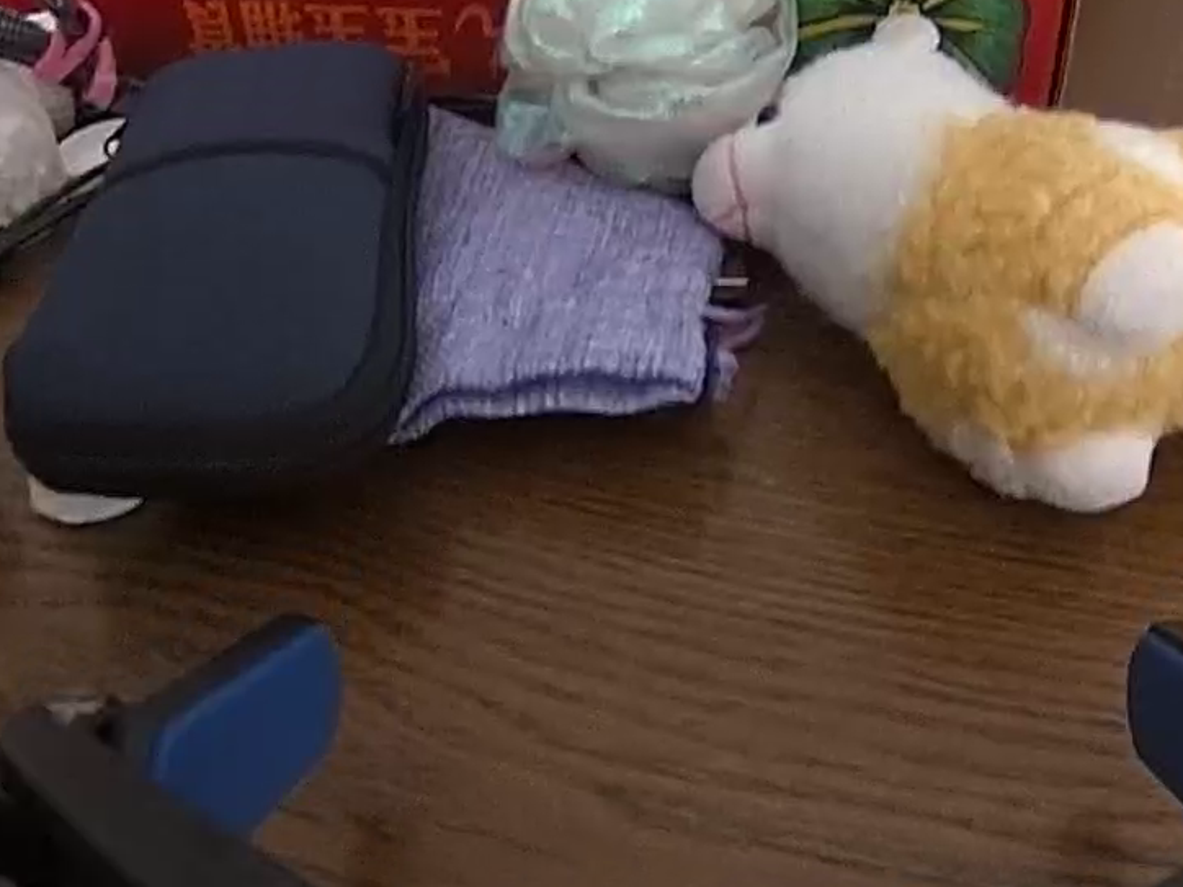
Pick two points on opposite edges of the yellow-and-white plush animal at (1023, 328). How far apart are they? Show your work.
Actual size ≈ 6.0 cm
Opposite edges: (978, 478), (1088, 116)
Apparent size = sqrt((1088 - 978)^2 + (478 - 116)^2) = 378 px
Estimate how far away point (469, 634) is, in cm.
18.0
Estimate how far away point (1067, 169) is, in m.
0.177
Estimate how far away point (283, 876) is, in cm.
6.5
